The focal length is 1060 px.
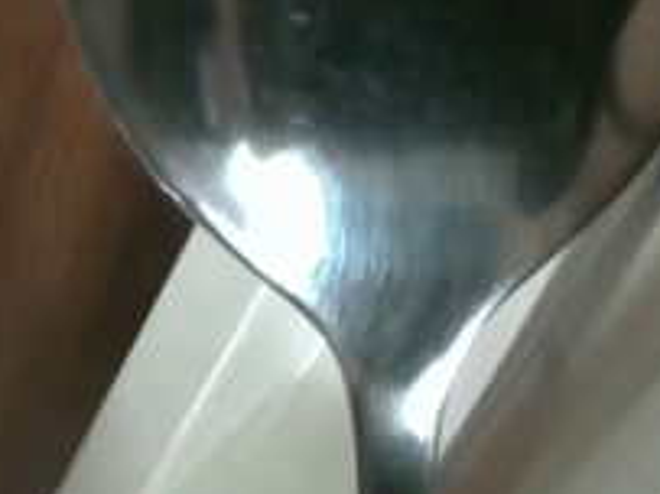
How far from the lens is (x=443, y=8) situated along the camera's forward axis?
69 millimetres

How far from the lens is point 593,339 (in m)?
0.251

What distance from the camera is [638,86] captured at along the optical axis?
7.0cm

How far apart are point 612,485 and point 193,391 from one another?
10.5 centimetres

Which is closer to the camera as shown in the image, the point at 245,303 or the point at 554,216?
the point at 554,216

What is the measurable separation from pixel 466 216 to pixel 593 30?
15 mm

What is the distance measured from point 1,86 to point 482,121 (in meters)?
0.253

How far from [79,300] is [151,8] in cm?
25.5

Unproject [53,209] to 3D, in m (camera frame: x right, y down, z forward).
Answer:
(-0.078, -0.010, 0.307)

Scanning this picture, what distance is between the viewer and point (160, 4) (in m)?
0.070

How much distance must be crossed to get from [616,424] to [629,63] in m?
0.199

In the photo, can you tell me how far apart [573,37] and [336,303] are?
0.024 m

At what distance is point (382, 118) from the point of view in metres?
0.070

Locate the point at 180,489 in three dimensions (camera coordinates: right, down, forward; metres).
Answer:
(-0.038, 0.063, 0.272)

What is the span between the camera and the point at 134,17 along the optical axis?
0.070 meters

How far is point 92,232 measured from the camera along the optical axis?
0.305 m

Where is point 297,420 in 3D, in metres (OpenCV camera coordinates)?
(-0.009, 0.048, 0.290)

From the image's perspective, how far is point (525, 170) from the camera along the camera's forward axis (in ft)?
0.233

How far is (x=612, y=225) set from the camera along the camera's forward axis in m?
0.241
